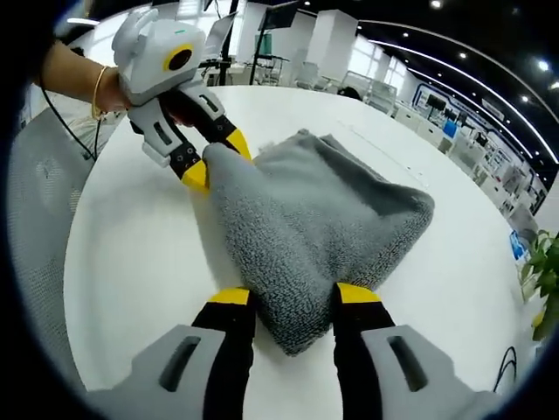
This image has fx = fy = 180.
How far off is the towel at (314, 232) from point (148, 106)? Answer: 7.2 in
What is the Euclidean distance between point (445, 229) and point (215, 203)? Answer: 12.9 in
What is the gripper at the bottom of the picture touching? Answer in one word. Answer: Towel
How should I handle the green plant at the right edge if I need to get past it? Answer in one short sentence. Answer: Move its leaves aside gently so they don't tear or bend.
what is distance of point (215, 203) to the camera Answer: 5.4 in
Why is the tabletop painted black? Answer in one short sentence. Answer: The tabletop isn't black; it is white.
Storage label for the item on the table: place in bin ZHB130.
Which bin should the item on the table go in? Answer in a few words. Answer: Bin ZHB130
